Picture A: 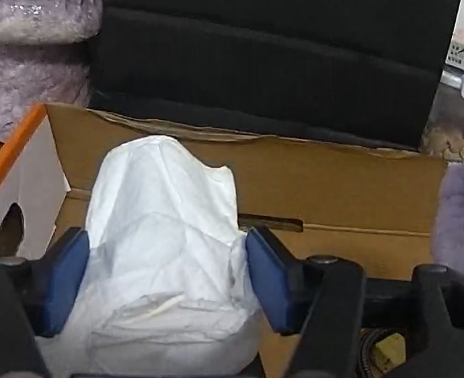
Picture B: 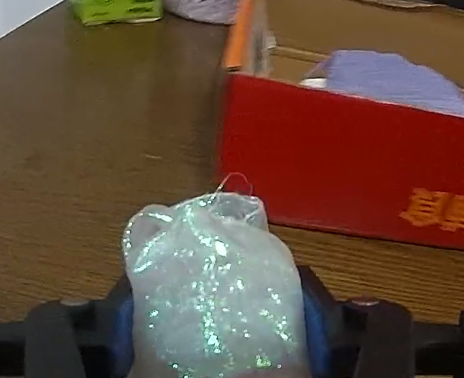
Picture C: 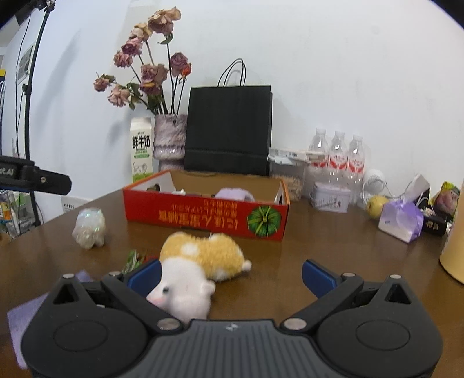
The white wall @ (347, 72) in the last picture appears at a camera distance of 53.6 centimeters.
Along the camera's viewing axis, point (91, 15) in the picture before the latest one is 44.2 centimeters out.
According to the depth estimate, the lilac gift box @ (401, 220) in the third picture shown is 39.7 centimeters from the camera.
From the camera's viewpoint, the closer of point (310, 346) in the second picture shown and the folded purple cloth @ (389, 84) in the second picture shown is point (310, 346) in the second picture shown.
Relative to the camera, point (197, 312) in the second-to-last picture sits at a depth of 12.0 centimeters.
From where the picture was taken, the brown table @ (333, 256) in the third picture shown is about 34.3 centimeters away.
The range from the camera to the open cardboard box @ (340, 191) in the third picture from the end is 36.1 centimeters.
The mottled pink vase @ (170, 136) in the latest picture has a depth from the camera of 63.7 centimeters.
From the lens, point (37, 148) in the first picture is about 29.1 centimeters away.
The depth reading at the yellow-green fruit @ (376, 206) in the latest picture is 48.4 centimeters.
